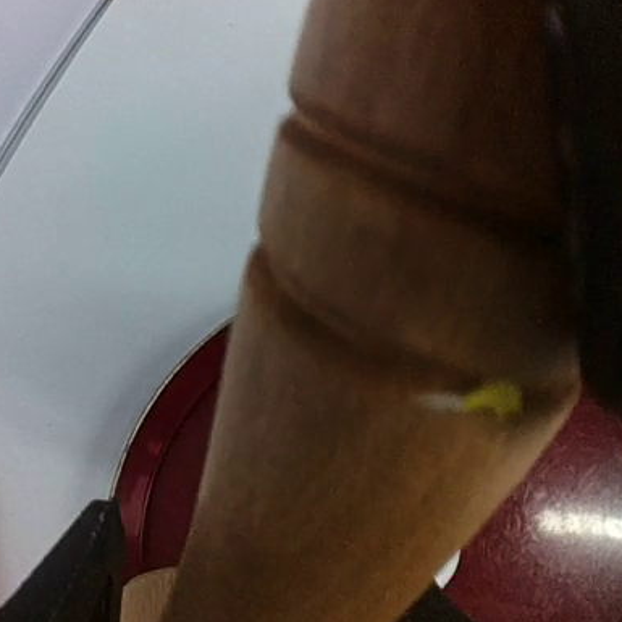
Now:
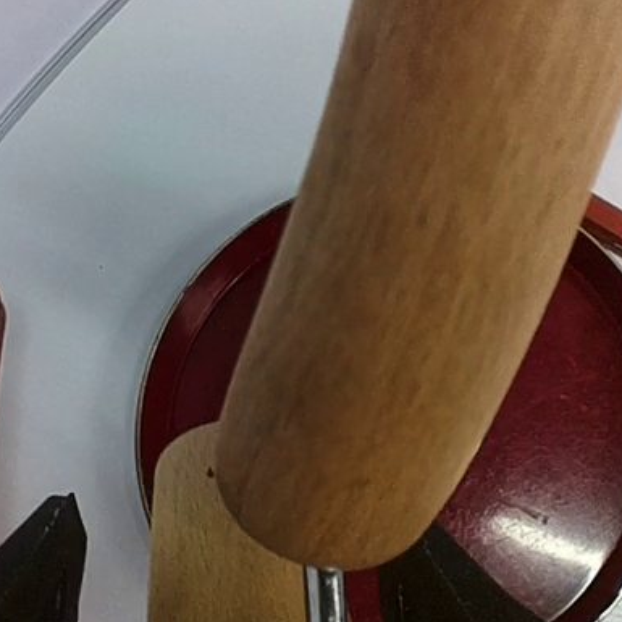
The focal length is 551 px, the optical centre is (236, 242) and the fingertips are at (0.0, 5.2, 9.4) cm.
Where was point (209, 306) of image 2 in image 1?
[164, 441]
